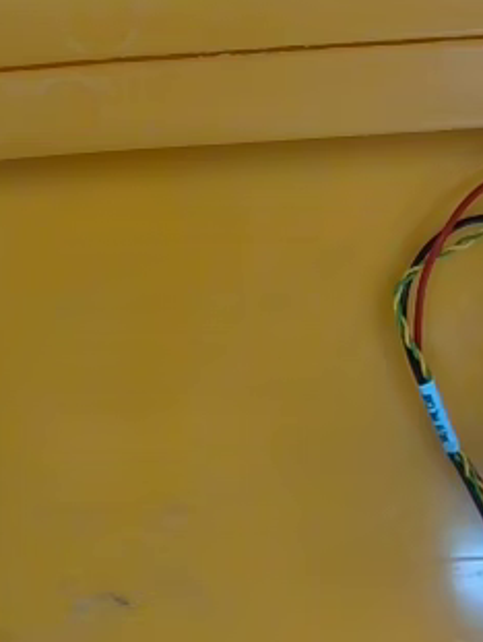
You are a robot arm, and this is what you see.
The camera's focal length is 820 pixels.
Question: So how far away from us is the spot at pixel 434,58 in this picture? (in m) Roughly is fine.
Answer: 0.14

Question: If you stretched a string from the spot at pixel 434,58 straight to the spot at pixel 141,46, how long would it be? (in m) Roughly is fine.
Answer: 0.05

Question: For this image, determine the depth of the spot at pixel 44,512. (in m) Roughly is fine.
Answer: 0.24

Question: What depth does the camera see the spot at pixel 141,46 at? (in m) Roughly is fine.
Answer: 0.13

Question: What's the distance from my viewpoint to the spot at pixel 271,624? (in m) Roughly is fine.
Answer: 0.26

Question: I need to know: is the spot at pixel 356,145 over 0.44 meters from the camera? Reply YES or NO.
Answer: NO

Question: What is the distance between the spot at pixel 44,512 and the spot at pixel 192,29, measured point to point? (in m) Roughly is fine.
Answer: 0.15

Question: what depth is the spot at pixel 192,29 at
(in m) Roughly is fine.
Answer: 0.14

